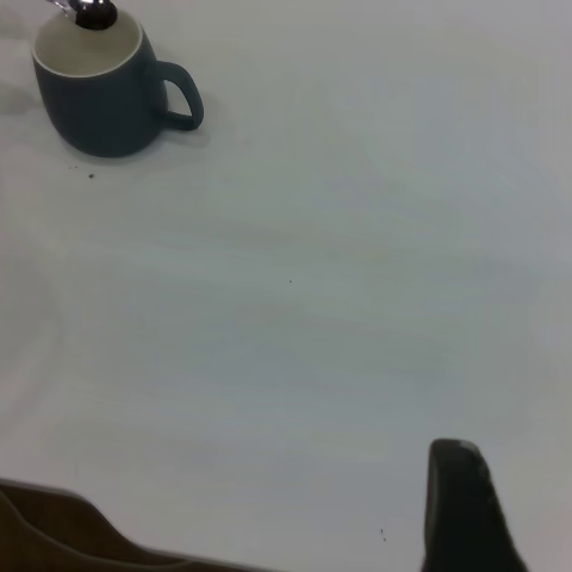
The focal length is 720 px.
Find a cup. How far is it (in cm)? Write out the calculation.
Pixel: (98, 101)
Opposite edges: (42, 97), (153, 52)
Span in pixels = √((153 - 42)² + (97 - 52)²) = 120 px
Physical span ≈ 9.0 cm
Depth = focal length × physical span / span in pixels = 720 × 9.0 / 120 = 54.0 cm
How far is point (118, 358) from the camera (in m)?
0.50
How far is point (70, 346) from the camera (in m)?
0.51
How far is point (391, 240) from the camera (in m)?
0.55
